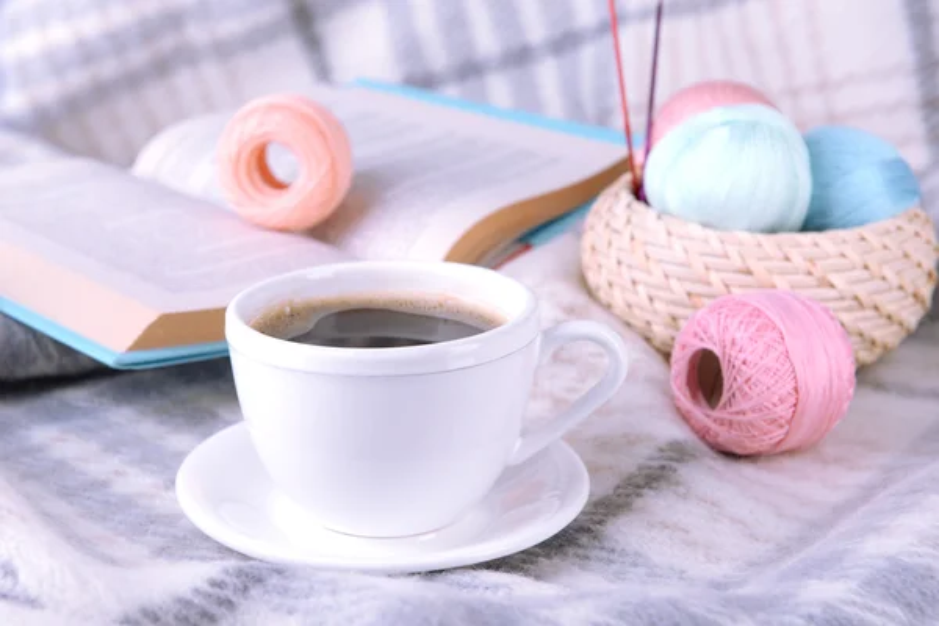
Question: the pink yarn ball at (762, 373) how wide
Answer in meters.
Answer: 0.069 m or so.

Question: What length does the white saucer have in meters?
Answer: around 0.134 m

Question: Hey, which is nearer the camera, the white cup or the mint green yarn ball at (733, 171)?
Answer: That's the white cup.

